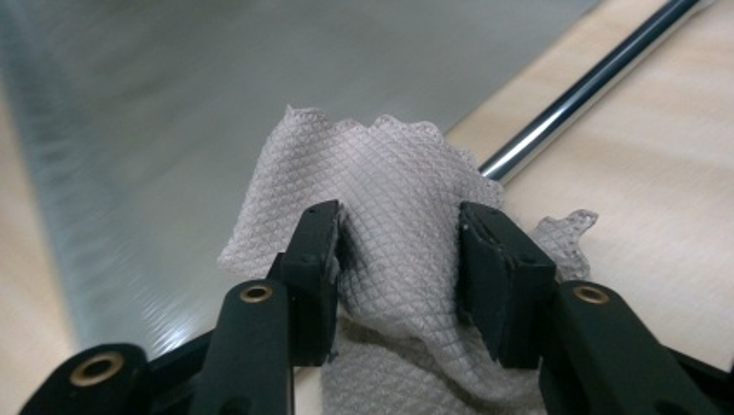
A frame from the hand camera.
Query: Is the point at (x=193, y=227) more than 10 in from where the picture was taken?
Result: no
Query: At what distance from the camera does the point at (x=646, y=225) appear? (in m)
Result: 0.109 m
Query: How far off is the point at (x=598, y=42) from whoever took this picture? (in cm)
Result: 14.7 cm
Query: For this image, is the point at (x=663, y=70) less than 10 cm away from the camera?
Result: no
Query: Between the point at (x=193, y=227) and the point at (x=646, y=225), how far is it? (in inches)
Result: 6.1 in
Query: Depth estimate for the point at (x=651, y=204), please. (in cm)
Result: 11.2 cm
